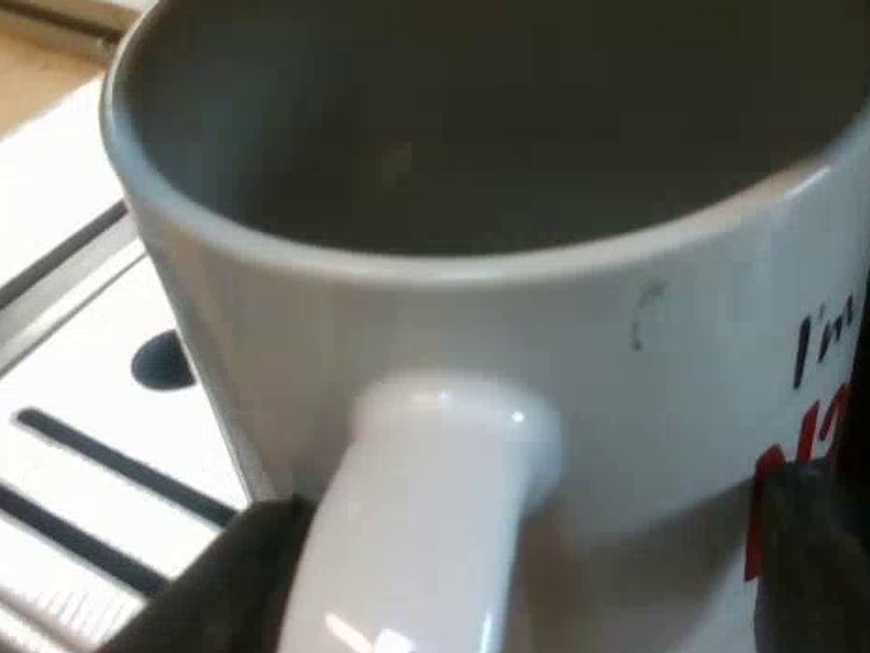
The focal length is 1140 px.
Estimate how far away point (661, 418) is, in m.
0.11
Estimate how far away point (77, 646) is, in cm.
17.8
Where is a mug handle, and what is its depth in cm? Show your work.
Position in the image: (395, 610)
Endpoints: (307, 541), (506, 592)
Size in pixels = √((506 - 307)² + (592 - 541)²) = 205 px
True size ≈ 1.7 cm
Distance from the camera = focal length × true size / size in pixels = 1140 × 1.7 / 205 = 9.5 cm
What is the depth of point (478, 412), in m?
0.10
